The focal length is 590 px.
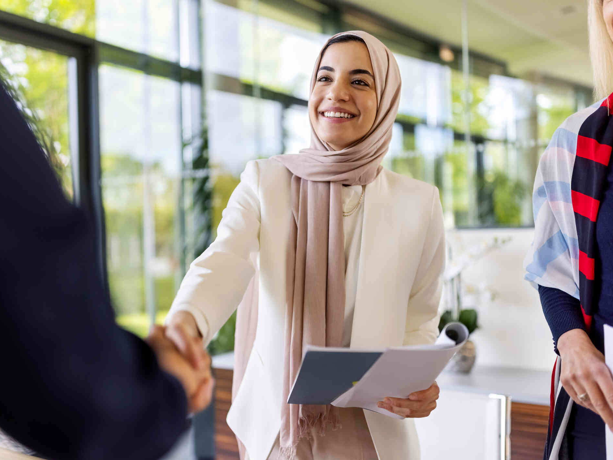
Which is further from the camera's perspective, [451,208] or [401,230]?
[451,208]

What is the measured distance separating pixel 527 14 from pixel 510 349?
2022 millimetres

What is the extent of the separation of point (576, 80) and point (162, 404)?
3.34 meters

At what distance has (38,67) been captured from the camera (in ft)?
11.1

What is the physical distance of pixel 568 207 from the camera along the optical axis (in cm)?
126

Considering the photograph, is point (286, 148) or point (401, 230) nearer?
point (401, 230)

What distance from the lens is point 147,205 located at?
4153mm

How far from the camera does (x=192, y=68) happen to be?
4.24 meters

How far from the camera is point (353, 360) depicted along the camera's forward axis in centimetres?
92

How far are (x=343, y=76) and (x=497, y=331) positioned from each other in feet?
5.36

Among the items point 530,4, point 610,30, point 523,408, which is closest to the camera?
point 610,30

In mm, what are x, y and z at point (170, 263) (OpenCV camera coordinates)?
(-973, 240, 4199)

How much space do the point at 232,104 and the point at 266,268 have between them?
3.14 meters

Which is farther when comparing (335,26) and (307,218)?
(335,26)

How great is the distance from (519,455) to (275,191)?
1.40 meters

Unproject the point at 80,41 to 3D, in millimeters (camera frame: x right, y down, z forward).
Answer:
(-1407, -1173, 3653)

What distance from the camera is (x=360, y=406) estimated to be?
125 centimetres

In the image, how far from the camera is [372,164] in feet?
4.91

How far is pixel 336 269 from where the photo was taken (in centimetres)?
139

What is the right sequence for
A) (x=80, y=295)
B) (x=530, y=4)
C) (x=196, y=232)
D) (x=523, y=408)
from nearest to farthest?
(x=80, y=295) < (x=523, y=408) < (x=530, y=4) < (x=196, y=232)

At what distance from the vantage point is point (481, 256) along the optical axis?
105 inches

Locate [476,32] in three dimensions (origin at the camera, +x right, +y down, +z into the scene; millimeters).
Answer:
(1047, -1214, 3653)

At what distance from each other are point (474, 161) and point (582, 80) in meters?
0.72
